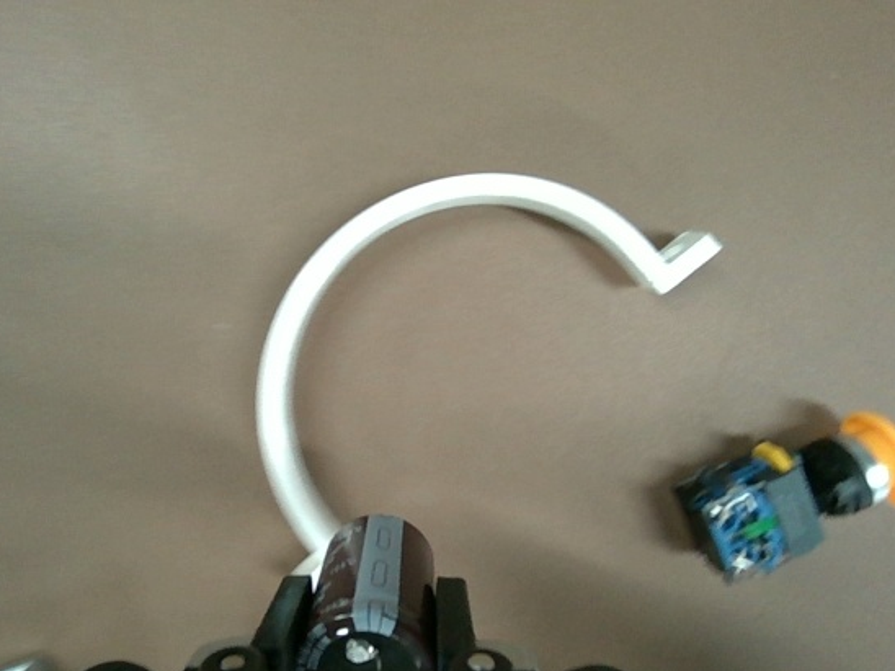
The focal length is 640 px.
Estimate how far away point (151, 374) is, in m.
0.240
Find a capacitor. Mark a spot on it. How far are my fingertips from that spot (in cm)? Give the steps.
Where the fingertips would meet: at (372, 638), depth ≈ 16.4 cm
Capacitor: at (368, 652), depth ≈ 12.9 cm
Ahead = object depth - fingertip depth = 12.9 - 16.4 = -3.5 cm
Right of the fingertips ≈ 0.1 cm
Down from the fingertips ≈ -1.1 cm
Distance = √(ahead² + right² + down²) = √((-3.5)² + 0.1² + (-1.1)²) = 3.7 cm
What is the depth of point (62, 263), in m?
0.233
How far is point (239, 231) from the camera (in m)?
0.233
